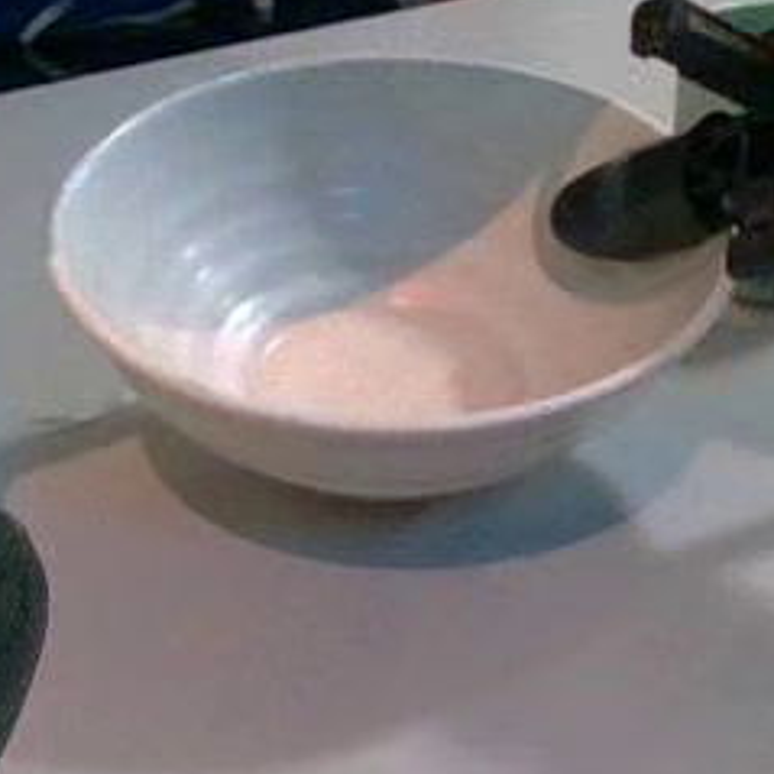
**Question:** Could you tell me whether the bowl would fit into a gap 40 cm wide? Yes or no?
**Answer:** Yes

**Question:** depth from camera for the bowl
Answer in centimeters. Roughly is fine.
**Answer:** 39

